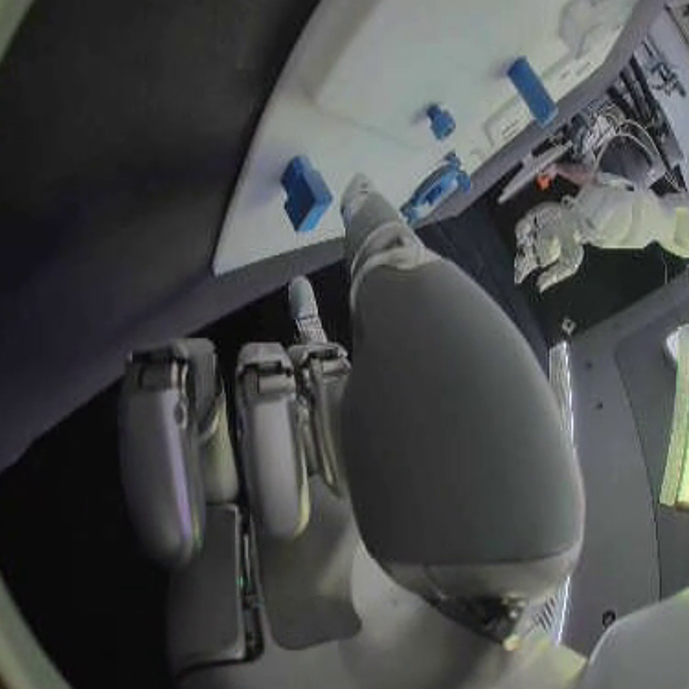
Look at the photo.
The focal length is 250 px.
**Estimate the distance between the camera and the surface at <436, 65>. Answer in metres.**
0.075

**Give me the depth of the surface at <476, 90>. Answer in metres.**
0.105

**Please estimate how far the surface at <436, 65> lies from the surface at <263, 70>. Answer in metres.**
0.073

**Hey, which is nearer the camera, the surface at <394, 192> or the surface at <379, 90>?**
surface at <379, 90>

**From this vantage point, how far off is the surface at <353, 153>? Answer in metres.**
0.130

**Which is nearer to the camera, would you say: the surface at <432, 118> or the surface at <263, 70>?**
surface at <263, 70>

